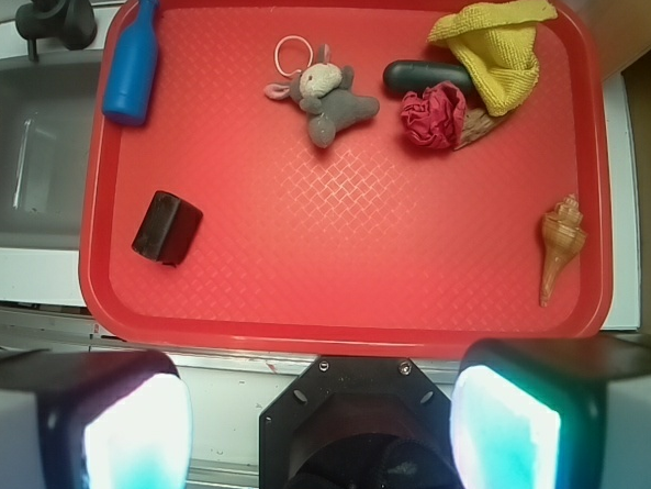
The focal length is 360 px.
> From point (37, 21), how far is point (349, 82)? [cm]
Best guess: 29.7 cm.
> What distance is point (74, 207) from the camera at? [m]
That's 0.308 m.
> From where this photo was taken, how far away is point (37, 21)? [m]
It's 0.293 m away.
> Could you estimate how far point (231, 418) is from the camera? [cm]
28.9 cm or so.
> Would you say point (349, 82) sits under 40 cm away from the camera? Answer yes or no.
yes
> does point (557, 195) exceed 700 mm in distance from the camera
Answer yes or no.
no
